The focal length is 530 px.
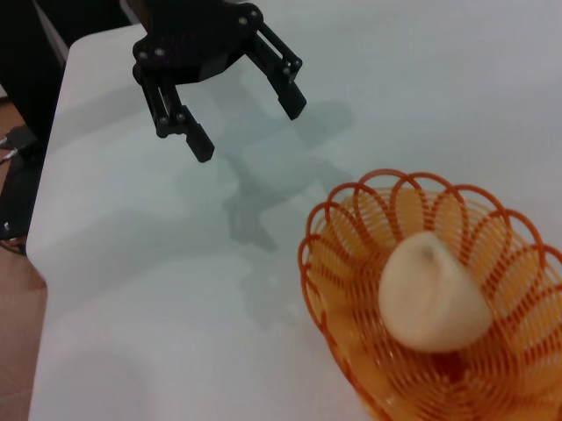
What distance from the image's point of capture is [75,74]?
0.62 metres

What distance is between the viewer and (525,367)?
0.28 metres

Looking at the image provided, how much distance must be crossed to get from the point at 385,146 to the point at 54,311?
0.29 metres

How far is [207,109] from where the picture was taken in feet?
1.77

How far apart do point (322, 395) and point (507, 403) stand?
0.323 ft

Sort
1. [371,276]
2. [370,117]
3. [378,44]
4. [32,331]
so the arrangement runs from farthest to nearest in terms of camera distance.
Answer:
[32,331] → [378,44] → [370,117] → [371,276]

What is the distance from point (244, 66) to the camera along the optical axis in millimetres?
592

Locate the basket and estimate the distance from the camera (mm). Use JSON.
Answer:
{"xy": [319, 239], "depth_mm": 325}

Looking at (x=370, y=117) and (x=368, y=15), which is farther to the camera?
(x=368, y=15)

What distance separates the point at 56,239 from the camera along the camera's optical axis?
427 mm

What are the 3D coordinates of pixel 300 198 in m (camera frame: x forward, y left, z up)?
(0.429, -0.011, 0.011)

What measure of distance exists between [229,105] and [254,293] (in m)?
0.24

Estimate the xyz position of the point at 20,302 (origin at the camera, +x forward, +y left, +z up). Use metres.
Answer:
(1.302, 0.646, -0.219)

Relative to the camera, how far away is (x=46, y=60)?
1.28 metres

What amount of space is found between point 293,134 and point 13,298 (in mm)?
1104

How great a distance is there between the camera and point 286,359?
32.7 centimetres

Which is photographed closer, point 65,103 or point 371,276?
point 371,276

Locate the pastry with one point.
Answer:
(432, 294)

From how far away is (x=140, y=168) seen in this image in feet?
1.58
